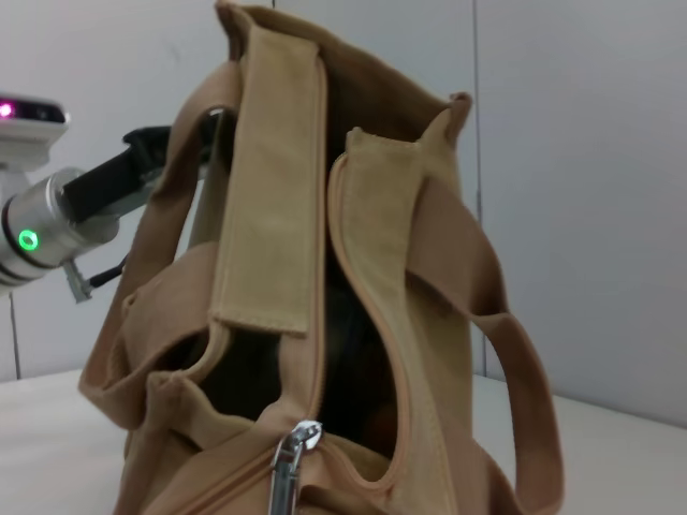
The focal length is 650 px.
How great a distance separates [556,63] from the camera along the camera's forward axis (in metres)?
0.714

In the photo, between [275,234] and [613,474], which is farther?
[613,474]

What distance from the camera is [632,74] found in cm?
65.0

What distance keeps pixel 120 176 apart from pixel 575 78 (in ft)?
1.660

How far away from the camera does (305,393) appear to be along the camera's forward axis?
0.736 feet

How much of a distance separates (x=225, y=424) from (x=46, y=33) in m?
0.789

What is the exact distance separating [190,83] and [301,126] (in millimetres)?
732

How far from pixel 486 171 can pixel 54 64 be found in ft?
1.868

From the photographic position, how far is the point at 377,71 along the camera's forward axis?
330 millimetres

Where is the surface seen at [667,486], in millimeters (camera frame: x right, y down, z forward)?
(251, 181, 521)

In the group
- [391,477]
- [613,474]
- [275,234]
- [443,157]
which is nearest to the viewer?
[391,477]

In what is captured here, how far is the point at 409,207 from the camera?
0.300 metres

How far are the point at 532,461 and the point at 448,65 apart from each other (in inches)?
23.11

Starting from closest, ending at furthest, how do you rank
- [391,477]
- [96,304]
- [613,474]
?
[391,477], [613,474], [96,304]

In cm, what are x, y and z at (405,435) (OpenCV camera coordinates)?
(1.8, 5.7, 21.2)

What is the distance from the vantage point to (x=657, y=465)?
561 millimetres

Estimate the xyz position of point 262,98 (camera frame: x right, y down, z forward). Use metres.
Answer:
(-0.040, -0.073, 0.296)

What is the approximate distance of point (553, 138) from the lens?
2.379ft

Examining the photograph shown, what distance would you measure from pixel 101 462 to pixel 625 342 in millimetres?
531

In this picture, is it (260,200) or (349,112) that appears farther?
(349,112)

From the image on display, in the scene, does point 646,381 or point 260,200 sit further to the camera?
point 646,381

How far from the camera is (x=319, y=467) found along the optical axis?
0.210 meters

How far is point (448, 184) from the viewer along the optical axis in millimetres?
325
